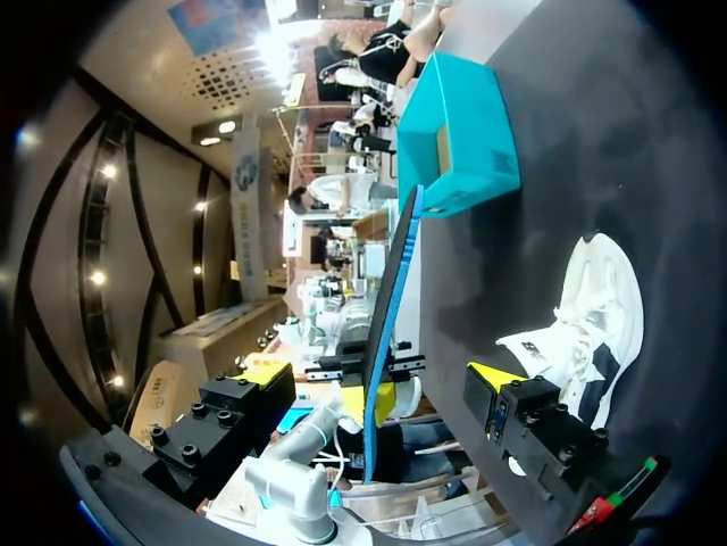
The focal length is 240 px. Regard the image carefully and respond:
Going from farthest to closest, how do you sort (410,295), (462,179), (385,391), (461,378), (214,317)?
(214,317), (410,295), (461,378), (462,179), (385,391)

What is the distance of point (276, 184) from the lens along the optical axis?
6.258 meters

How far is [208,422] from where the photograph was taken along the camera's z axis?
0.171 feet

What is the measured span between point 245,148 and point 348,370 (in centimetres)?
725.1

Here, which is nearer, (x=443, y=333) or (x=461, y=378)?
(x=461, y=378)

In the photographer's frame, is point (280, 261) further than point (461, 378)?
Yes

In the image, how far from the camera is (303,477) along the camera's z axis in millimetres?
339

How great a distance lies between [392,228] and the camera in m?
1.411

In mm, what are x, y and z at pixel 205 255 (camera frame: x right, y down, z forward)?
(-5372, -754, 5907)

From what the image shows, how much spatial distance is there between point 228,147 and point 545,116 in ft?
24.822

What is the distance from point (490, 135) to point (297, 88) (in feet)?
20.327

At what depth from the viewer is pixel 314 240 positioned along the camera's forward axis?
5972mm

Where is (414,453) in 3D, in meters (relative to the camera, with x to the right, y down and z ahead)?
(0.190, 0.959, 1.062)

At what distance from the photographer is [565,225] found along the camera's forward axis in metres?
0.259

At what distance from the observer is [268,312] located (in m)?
6.701

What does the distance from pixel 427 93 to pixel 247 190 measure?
6990 mm

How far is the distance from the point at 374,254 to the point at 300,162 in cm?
565.7

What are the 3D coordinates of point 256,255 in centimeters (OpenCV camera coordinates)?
(-377.0, -74.8, 659.2)

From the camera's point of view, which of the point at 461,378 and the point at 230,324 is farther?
the point at 230,324

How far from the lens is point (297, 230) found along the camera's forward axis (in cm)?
632.6

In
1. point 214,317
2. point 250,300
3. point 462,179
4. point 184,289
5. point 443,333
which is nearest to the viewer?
point 462,179

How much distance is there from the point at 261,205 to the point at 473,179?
277.98 inches

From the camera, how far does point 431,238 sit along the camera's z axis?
817mm
